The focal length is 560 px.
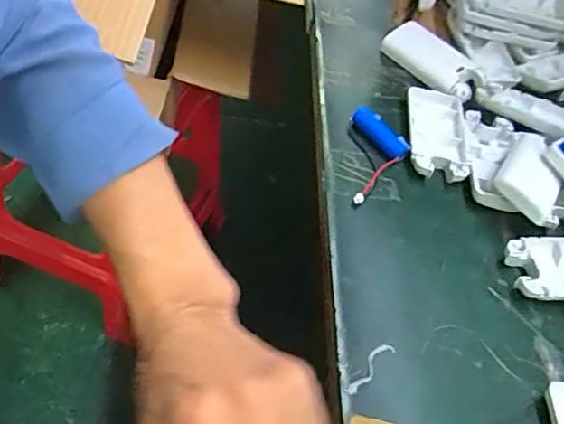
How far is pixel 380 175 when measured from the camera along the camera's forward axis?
0.404 m

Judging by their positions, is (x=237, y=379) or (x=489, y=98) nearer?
(x=237, y=379)

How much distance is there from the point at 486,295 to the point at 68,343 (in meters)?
0.861

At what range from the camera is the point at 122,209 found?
0.294 meters

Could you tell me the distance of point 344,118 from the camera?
0.435 m

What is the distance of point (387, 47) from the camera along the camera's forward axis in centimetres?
49.5

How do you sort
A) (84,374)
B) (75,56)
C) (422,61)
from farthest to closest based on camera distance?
1. (84,374)
2. (422,61)
3. (75,56)

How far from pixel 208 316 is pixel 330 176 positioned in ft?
0.495

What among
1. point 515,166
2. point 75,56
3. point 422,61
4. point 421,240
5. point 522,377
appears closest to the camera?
point 75,56

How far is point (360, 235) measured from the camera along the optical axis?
0.367m

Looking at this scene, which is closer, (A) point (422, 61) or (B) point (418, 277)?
(B) point (418, 277)

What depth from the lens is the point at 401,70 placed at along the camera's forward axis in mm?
483

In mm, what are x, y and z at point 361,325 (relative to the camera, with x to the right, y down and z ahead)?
(46, 66, 325)

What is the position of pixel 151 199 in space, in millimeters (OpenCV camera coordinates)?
(-70, -7, 304)

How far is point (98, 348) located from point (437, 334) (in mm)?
825

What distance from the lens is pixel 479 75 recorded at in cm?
46.1

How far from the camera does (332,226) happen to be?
0.368m

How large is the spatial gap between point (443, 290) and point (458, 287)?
0.012 m

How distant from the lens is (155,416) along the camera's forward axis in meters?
0.250

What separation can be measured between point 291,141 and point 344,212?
3.151 ft

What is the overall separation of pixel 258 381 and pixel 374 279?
0.411 feet

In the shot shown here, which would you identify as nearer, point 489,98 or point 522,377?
point 522,377

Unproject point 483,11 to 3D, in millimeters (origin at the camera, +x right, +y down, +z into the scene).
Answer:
(170, -169, 475)
